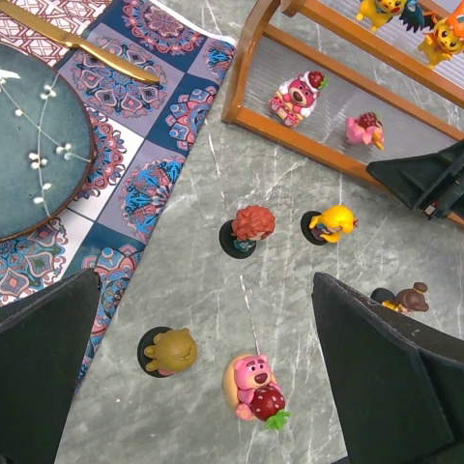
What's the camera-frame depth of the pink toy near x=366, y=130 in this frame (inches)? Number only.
19.8
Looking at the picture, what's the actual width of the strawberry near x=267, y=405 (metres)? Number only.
0.037
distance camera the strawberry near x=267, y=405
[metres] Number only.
0.335
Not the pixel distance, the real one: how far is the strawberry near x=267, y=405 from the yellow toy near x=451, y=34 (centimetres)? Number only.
40.9
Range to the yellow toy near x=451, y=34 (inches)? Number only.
15.0
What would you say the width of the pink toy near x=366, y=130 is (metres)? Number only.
0.050
